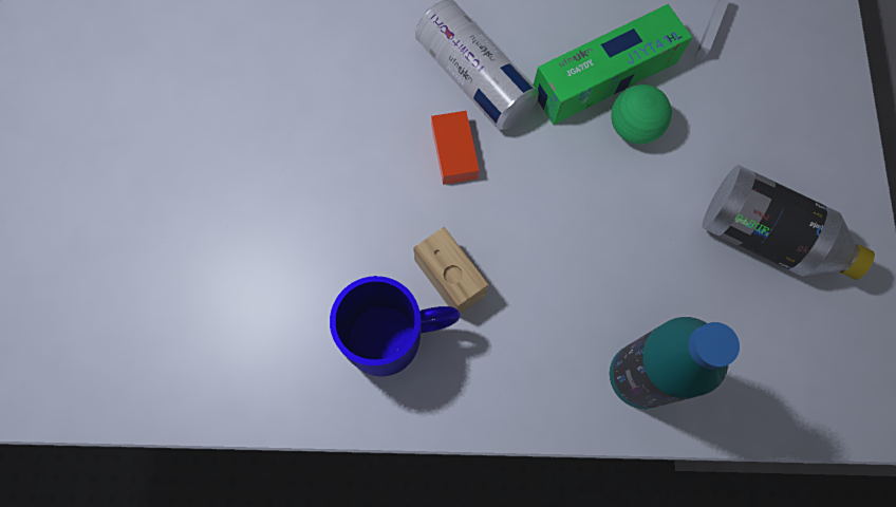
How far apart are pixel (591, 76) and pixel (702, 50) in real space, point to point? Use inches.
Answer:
5.4
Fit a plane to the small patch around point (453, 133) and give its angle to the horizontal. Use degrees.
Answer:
0
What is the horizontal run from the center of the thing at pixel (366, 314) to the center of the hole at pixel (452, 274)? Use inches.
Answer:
3.2
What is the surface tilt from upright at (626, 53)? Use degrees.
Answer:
90
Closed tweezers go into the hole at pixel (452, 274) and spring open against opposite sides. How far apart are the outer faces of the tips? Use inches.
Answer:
0.7
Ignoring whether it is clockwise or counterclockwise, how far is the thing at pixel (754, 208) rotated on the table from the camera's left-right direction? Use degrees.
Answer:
28
